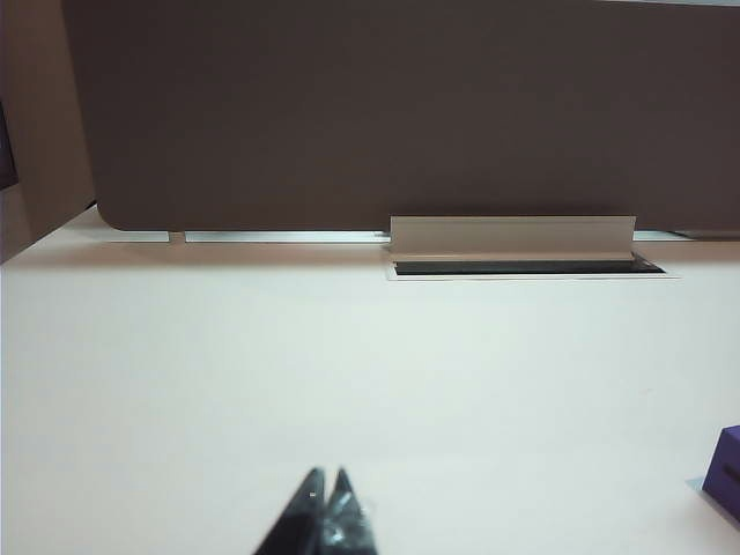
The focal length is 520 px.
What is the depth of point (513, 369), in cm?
48.3
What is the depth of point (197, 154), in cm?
73.3
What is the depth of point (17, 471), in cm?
34.9
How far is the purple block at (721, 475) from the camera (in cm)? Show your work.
Physical span: about 4.9 cm
Edges: (721, 431), (721, 505)
Apparent span = 505 - 431 = 74 px
Depth = focal length * physical span / apparent span = 520 * 4.9 / 74 = 34.4 cm
